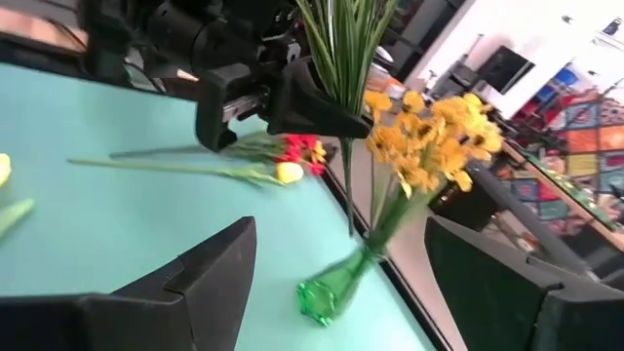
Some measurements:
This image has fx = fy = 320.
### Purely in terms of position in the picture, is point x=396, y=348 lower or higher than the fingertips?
lower

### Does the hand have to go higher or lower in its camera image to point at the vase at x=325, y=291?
down

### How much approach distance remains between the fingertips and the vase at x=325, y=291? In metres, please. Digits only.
0.203

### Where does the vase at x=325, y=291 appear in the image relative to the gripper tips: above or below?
below

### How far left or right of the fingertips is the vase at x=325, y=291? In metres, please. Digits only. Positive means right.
-0.002

